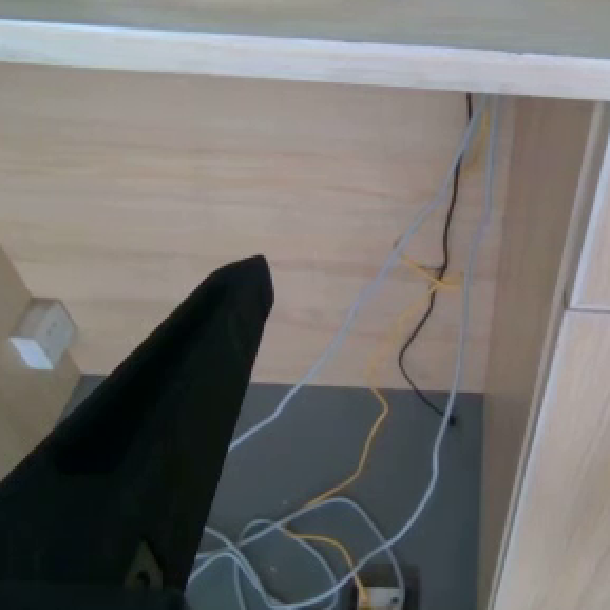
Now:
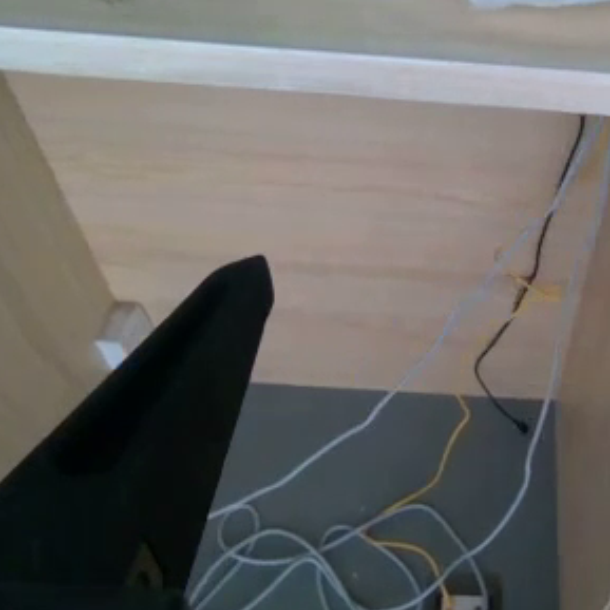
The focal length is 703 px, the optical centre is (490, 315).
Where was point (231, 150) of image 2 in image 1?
[127, 143]
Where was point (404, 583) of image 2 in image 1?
[320, 575]
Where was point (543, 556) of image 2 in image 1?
[461, 547]
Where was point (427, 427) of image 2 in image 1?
[345, 421]
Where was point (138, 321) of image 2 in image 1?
[57, 318]
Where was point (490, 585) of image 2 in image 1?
[408, 576]
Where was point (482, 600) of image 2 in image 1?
[398, 591]
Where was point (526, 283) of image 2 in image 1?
[437, 273]
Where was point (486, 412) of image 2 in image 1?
[407, 405]
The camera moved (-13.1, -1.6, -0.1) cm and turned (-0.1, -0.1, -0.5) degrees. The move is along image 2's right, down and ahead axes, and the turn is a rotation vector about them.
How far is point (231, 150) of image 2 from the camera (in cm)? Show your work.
Match in image 1: (127, 143)
Lens distortion: small
With the camera's turn undone = (127, 143) rotated by (0.1, 0.1, 0.5) degrees = (130, 139)
Parallax in x = 130 − 231 = -101 px
Pixels from centre = 130 − 490 = -360 px
Depth = (focal length × move right − pixels from centre × move ahead) ÷ parallax = (703 × (-13.1) − (-360) × (-0.1)) ÷ (-101) = (-9209.3 − 36) ÷ (-101) = -9245.3 ÷ (-101) = 91.5 cm
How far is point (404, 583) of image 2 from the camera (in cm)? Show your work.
Match in image 1: (320, 575)
Lens distortion: small
With the camera's turn undone = (320, 575) rotated by (0.1, 0.1, 0.5) degrees = (319, 572)
Parallax in x = 319 − 404 = -85 px
Pixels from centre = 319 − 490 = -171 px
Depth = (focal length × move right − pixels from centre × move ahead) ÷ parallax = (703 × (-13.1) − (-171) × (-0.1)) ÷ (-85) = (-9209.3 − 17.1) ÷ (-85) = -9226.4 ÷ (-85) = 108.5 cm
